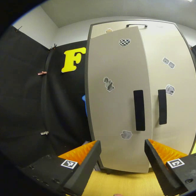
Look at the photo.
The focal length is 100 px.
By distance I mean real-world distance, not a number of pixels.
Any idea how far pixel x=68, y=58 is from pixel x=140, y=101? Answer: 1004 mm
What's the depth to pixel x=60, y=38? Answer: 1046 mm
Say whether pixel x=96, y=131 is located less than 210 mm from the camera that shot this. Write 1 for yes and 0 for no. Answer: 0
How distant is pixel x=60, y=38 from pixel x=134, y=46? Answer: 1289 mm
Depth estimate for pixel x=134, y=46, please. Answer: 284 mm
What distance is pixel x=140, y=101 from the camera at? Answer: 275 mm
